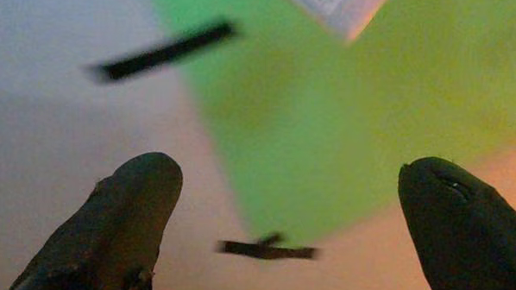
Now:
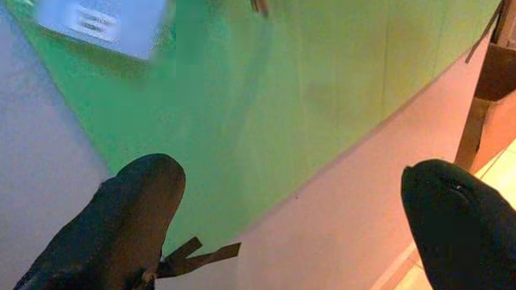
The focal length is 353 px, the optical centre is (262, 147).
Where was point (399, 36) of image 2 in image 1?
[490, 104]
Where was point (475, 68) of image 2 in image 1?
out of view
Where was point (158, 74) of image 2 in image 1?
[277, 116]
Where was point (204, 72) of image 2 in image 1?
[307, 118]
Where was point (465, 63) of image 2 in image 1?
out of view
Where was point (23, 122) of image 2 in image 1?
[203, 135]
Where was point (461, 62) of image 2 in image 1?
out of view
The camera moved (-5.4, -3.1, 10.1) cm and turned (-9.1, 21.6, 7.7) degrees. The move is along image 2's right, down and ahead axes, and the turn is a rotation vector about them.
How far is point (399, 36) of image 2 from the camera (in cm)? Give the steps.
In image 1: (490, 104)
Lens distortion: small
Without the rotation = (490, 104) rotated by (9.1, -21.6, -7.7) degrees = (327, 37)
Disparity in x = 327 − 399 = -72 px
Pixels from centre = 327 − 262 = 65 px
Depth = (focal length × move right − pixels from centre × move ahead) ÷ disparity = (353 × (-5.4) − 65 × 10.1) ÷ (-72) = (-1906.2 − 656.5) ÷ (-72) = -2562.7 ÷ (-72) = 35.6 cm
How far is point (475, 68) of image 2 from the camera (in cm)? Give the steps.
In image 1: out of view, so can't triangulate
Depth ≈ 57.4 cm
